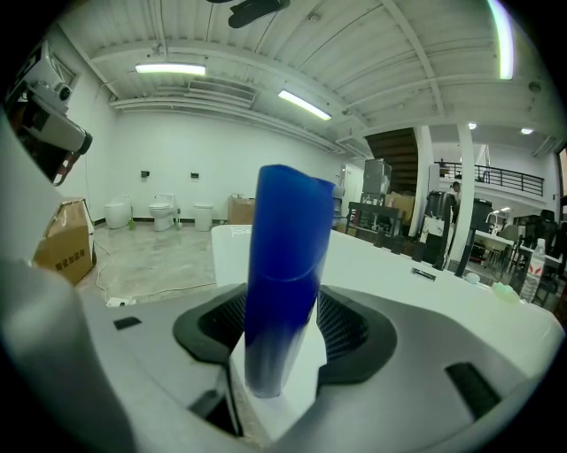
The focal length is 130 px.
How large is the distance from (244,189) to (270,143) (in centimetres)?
136.1

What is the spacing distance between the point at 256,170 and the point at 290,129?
51.72 inches

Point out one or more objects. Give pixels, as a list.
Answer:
- bottle [286, 264]

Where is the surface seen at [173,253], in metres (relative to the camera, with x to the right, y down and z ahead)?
(-1.335, 0.381, 1.328)

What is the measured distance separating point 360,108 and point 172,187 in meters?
4.32

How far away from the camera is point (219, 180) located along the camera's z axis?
2801 millimetres

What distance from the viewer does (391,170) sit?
259.7 centimetres

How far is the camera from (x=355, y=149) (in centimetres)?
344.6

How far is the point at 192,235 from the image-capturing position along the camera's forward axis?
1.98 meters

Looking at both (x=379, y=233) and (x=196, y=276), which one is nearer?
(x=379, y=233)

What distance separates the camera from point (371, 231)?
86.41 inches

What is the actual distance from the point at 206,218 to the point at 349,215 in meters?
2.75

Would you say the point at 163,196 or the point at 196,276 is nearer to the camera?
the point at 196,276

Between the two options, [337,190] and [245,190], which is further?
[337,190]

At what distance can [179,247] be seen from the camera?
151.4cm

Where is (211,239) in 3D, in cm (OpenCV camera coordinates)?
(-115.4, 27.6, 197.9)

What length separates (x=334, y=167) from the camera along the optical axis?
4.14 meters

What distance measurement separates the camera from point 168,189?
92.56 inches
